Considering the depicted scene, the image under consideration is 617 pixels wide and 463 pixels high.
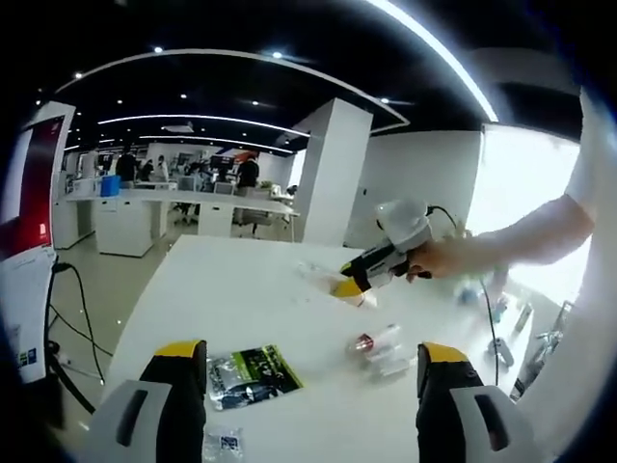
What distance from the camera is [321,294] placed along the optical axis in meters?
0.650

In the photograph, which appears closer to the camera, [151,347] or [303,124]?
[151,347]

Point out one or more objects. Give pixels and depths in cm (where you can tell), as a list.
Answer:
- green sachet (253, 374): 30.3 cm
- small clear bottle (378, 340)

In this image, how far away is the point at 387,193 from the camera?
3123mm

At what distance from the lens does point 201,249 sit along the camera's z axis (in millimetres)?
785

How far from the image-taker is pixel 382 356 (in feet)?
1.243

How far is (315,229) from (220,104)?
365.8cm

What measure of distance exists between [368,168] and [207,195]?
286.6 cm

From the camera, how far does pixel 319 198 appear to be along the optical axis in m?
2.818

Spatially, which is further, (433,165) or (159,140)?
(159,140)

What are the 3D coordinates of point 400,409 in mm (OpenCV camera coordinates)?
(157, 289, 266)

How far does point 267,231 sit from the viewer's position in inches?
149.66

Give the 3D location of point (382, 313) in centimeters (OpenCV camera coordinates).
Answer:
(21.6, 19.6, 60.8)

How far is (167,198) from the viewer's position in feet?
6.450

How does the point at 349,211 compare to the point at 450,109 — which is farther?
the point at 349,211

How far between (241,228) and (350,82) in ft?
9.848

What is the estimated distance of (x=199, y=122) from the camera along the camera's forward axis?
4208 mm

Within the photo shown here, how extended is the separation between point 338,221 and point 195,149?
5.133 meters
